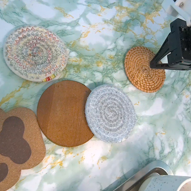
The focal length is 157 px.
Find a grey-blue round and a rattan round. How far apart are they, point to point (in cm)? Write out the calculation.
Grey-blue round: at (111, 113), depth ≈ 29.1 cm
Rattan round: at (141, 75), depth ≈ 34.5 cm
Offset in the image plane ≈ 10.5 cm
Depth offset = 34.5 - 29.1 = 5.4 cm
Distance = √(offset in the image plane² + depth offset²) = √(10.5² + 5.4²) = 11.8 cm
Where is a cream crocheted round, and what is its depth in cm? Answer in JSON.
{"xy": [35, 52], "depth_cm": 28.1}
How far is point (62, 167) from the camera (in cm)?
25.4
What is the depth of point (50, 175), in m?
0.245
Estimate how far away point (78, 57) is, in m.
0.314
